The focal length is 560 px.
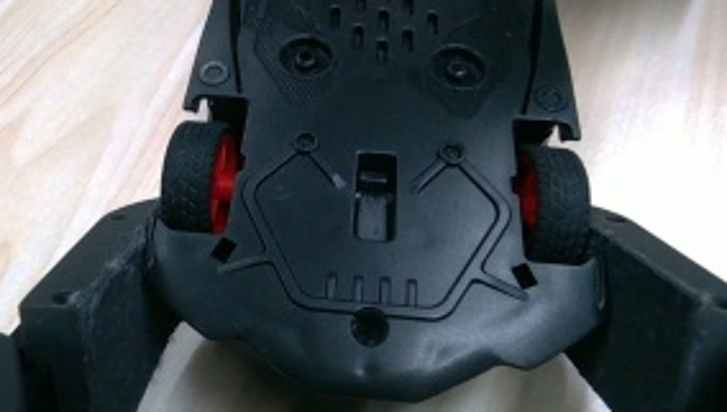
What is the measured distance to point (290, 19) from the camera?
0.088m

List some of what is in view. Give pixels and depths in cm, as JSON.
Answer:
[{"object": "toy car", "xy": [382, 131], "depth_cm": 8.0}]

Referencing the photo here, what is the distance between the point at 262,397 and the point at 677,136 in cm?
10.6

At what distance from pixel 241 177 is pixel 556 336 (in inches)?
1.81

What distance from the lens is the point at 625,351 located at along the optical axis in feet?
0.249

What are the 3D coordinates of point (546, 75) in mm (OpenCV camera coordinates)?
(28, -20, 88)

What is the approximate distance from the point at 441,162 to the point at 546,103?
2.0 centimetres

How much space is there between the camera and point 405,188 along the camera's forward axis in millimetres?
77

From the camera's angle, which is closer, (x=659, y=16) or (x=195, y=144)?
(x=195, y=144)

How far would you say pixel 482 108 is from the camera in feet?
0.274

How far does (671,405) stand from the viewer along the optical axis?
69 millimetres

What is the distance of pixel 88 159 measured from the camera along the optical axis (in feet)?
0.422

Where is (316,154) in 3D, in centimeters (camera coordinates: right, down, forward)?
(-0.7, -0.7, 7.8)

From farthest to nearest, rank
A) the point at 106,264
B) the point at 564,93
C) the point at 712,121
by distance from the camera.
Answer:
the point at 712,121 → the point at 564,93 → the point at 106,264

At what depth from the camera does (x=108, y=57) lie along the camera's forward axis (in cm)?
14.5

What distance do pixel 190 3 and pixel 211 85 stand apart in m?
0.087

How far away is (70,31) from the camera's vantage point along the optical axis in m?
0.150

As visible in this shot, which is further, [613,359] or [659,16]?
[659,16]
